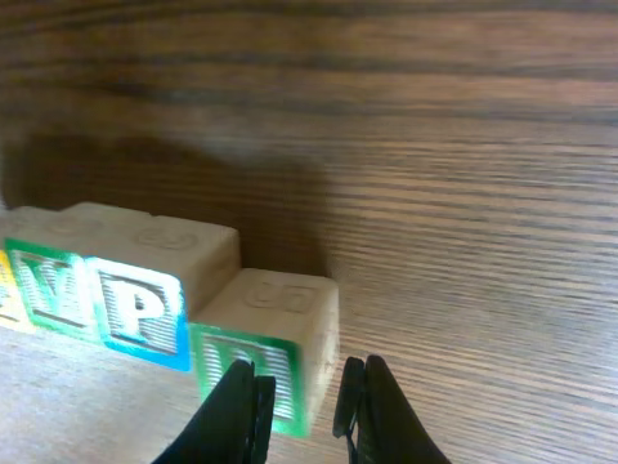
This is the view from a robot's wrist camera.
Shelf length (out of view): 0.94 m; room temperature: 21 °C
Q: Estimate depth: the spot at column 77, row 39. (Unit: cm)
A: 11.6 centimeters
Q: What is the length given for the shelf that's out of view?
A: 0.94 m
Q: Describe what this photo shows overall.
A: A few wooden letter blocks with coloured borders sit on a brown wood-grain surface. Most of them are lined up at the left, and one sits a little forward of the others near the dark tips of a gripper. The right side of the surface is empty.
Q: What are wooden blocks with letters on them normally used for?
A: Playing and learning letters
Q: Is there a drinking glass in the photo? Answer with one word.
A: No
Q: Depth ordering question: the wooden counter seen at column 489, row 193 in front of the spot at column 5, row 219 relative to the camera? (Y/N)
A: Y
Q: So how far away from us is the green-framed block seen at column 282, row 328 in this picture? (Unit: cm)
A: 9.8 centimeters
